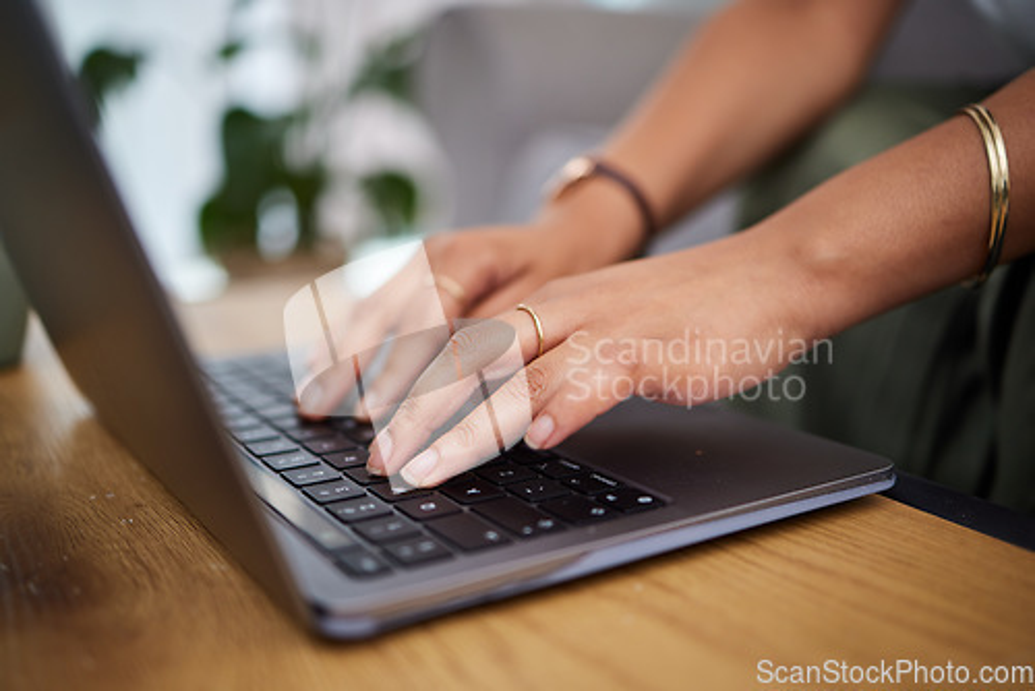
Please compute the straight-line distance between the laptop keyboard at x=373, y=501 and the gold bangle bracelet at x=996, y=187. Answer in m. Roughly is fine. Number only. 0.27
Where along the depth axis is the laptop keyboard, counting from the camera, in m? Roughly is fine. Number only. 0.42
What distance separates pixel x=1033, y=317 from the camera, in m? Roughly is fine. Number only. 0.58
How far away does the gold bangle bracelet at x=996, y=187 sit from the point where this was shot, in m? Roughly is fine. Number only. 0.49
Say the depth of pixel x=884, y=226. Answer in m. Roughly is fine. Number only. 0.50
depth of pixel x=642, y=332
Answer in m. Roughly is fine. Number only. 0.48
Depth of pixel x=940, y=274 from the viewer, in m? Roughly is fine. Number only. 0.51
